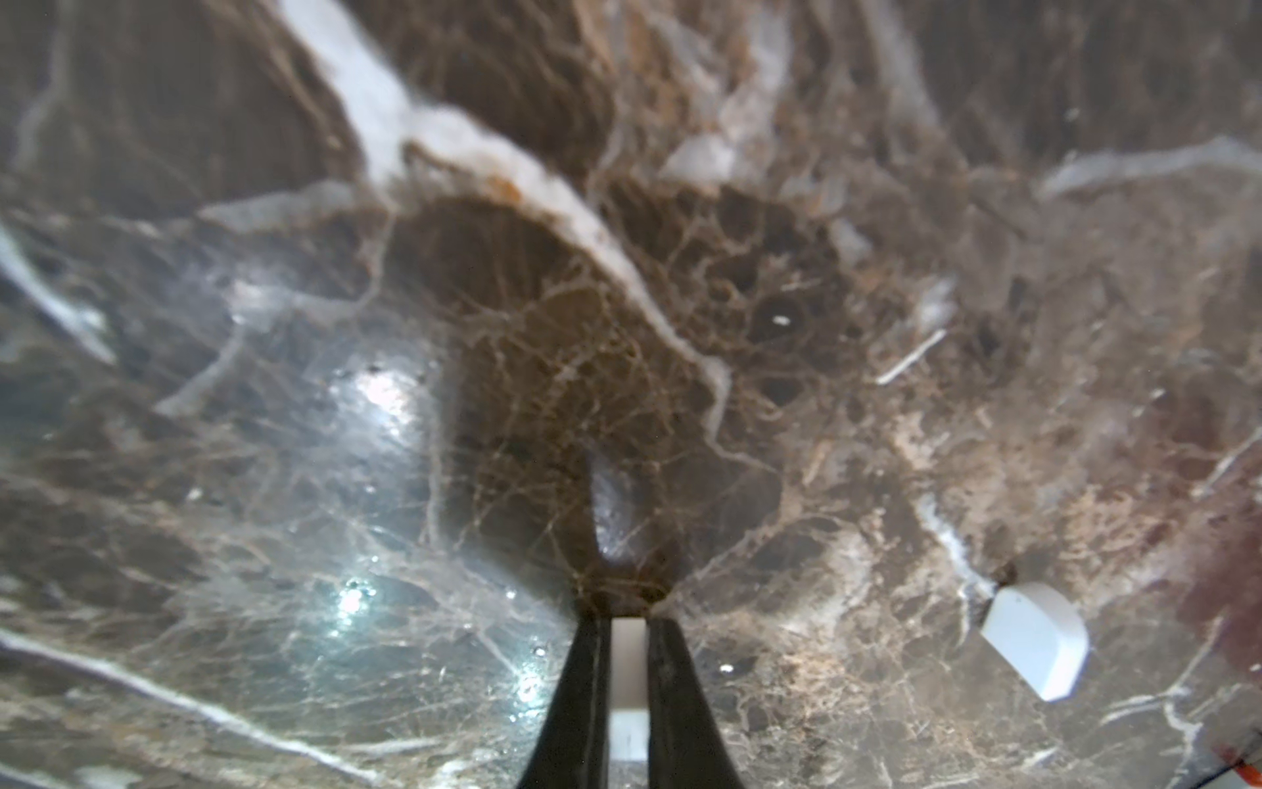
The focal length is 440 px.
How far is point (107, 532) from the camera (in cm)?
6.8
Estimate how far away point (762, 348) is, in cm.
6.9
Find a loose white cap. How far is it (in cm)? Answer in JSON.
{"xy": [1034, 640], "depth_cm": 10.1}
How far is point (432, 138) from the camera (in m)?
0.051
